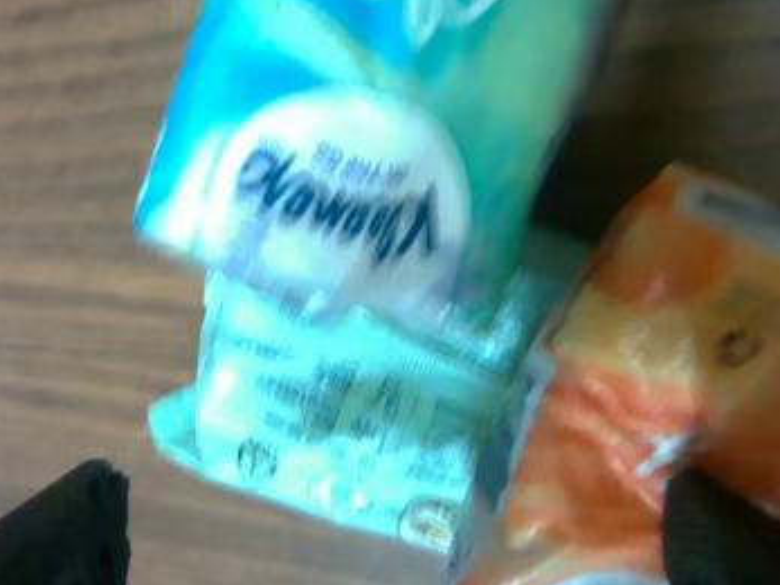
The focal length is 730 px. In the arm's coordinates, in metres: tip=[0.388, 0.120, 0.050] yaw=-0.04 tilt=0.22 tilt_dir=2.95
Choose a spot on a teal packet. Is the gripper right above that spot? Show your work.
Teal packet: pixel (333, 417)
Spot straight below the gripper: (455, 366)
Gap right in the image ≈ -0.023 m
Gap up in the image ≈ -0.013 m
Image right, in the arm's axes = (cos(yaw), sin(yaw)) = (cos(-0.04), sin(-0.04)) = (0.999, -0.040)
Image up, in the arm's axes = (-sin(yaw), cos(yaw)) = (0.040, 0.999)
Move = gap right × image right + gap up × image up = -0.023 × (0.999, -0.040) + (-0.013) × (0.040, 0.999) = (-0.023, -0.012) m
Goal = tip + move = (0.388, 0.120) + (-0.023, -0.012) = (0.365, 0.108) m
Length of the move = √((-0.023)² + (-0.012)²) = 0.026 m
Lined up (within 0.02 m)? 0.026 ≥ 0.02, so no
